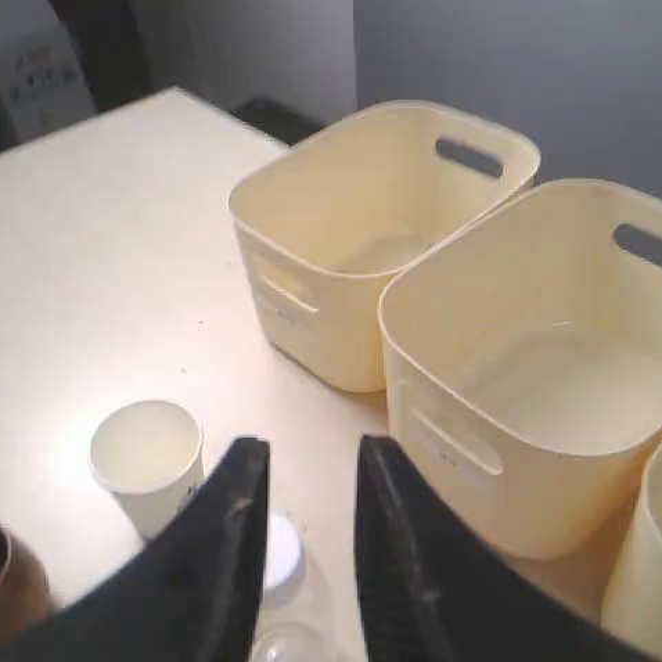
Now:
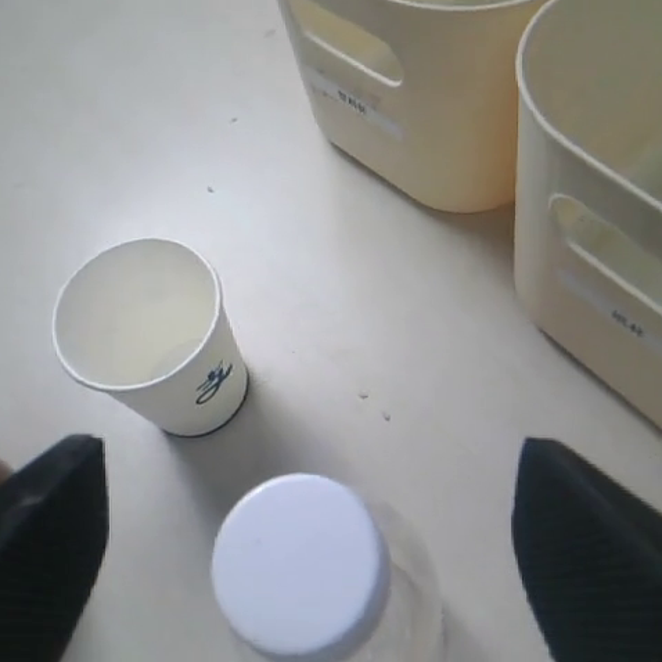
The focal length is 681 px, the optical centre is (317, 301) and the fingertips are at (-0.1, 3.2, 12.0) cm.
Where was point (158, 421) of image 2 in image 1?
[141, 527]
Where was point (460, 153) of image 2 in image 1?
[354, 354]
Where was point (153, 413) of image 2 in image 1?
[141, 520]
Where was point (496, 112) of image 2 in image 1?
[373, 333]
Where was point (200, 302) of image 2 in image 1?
[186, 442]
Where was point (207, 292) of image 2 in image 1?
[192, 436]
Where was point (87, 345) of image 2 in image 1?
[111, 464]
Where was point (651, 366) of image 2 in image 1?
[464, 488]
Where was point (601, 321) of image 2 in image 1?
[435, 460]
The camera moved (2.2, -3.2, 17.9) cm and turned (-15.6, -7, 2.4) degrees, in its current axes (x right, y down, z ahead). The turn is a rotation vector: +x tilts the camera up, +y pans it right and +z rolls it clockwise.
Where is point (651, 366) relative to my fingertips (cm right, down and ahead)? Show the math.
Same point in image 1: (464, 488)
Lens distortion: small
With the camera's turn undone = (464, 488) rotated by (15.6, 7, -2.4) degrees = (551, 293)
Shift in x = 551 − 651 = -100 px
Pixels from centre = 551 − 317 = 234 px
Depth = (focal length × move right − pixels from centre × move ahead) / shift = (681 × 2.2 − 234 × 17.9) / (-100) = (1498.2 − 4188.6) / (-100) = -2690.4 / (-100) = 26.9 cm
Right of the camera ≈ 13.0 cm
Down from the camera ≈ 2.5 cm
From the fingertips = (right, down, depth) − fingertips = (13.0, 2.5, 26.9) − (-0.1, 3.2, 12.0) = (13.1, -0.7, 14.9) cm
Between the fingers? no
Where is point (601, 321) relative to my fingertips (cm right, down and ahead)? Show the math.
Same point in image 1: (435, 460)
Lens distortion: small
With the camera's turn undone = (435, 460) rotated by (15.6, 7, -2.4) degrees = (522, 267)
Shift in x = 522 − 601 = -79 px
Pixels from centre = 522 − 317 = 205 px
Depth = (focal length × move right − pixels from centre × move ahead) / shift = (681 × 2.2 − 205 × 17.9) / (-79) = (1498.2 − 3669.5) / (-79) = -2171.3 / (-79) = 27.5 cm
Right of the camera = (x − centre x) × depth / focal length = (601 − 317) × 27.5 / 681 = 11.5 cm
Down from the camera = (y − centre y) × depth / focal length = (321 − 301) × 27.5 / 681 = 0.8 cm
From the fingertips = (right, down, depth) − fingertips = (11.5, 0.8, 27.5) − (-0.1, 3.2, 12.0) = (11.6, -2.4, 15.5) cm
Between the fingers? no
